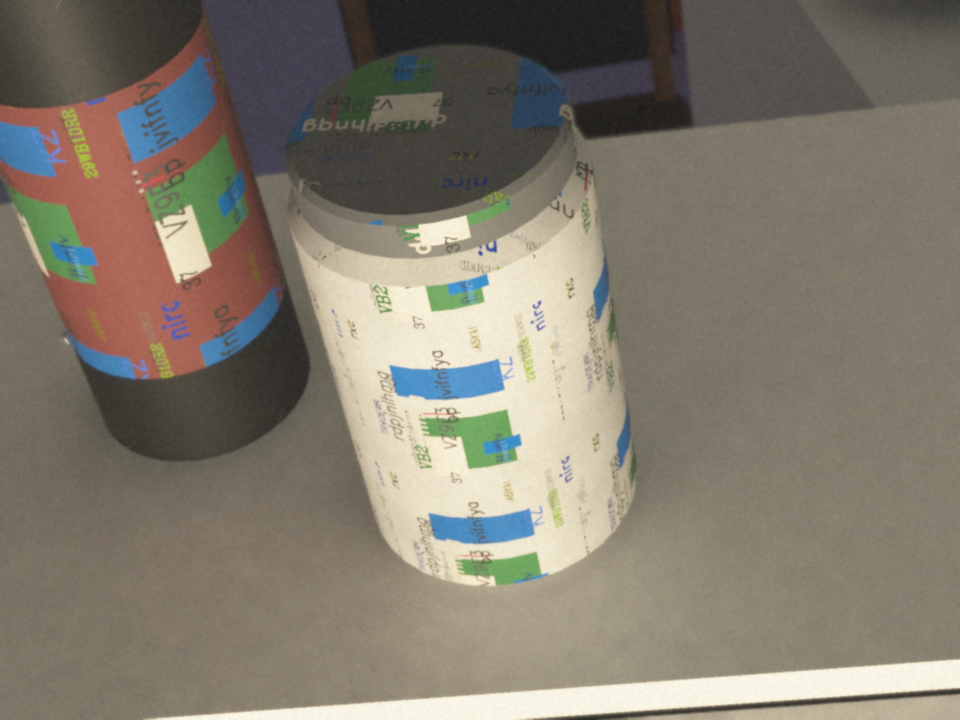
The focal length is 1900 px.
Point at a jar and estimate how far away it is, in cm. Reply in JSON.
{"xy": [466, 309], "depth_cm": 50.2}
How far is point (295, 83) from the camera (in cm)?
351.6
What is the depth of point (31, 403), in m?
0.682
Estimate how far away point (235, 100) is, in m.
3.507
